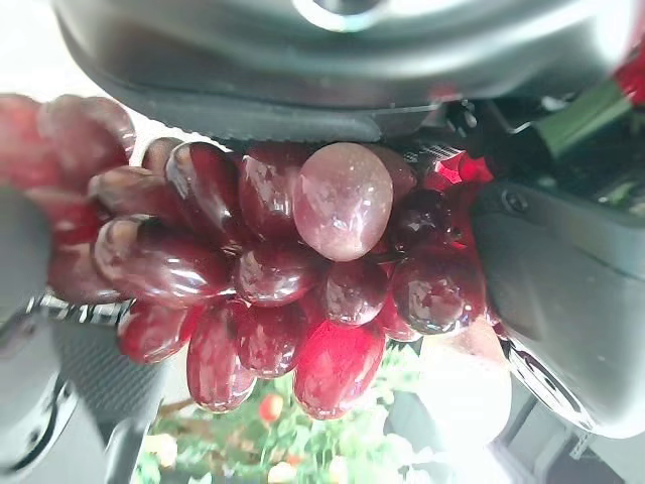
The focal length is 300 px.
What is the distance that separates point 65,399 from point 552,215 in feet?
0.462

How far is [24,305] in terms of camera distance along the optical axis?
0.240 ft

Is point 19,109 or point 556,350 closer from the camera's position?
point 556,350

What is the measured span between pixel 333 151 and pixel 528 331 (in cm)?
6.1

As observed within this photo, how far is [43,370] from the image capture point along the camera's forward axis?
80mm

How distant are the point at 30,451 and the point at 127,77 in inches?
4.17

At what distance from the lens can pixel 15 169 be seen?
93 millimetres

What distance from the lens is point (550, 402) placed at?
0.081 metres

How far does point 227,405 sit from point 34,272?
0.064 metres

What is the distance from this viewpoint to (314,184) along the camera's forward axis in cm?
6.8

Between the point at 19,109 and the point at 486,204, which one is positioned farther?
the point at 19,109

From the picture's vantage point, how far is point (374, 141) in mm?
70

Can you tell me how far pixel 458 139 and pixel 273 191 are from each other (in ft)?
0.142

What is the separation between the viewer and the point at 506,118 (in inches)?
2.24

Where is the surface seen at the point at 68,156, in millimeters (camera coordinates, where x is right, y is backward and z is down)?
(-89, -99, -31)

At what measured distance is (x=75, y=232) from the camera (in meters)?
0.090

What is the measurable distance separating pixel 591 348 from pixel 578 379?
10 mm

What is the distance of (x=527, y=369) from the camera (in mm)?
81

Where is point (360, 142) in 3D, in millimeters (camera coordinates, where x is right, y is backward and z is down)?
(4, -69, -25)

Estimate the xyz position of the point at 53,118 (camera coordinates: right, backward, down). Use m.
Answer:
(-0.093, -0.098, -0.043)
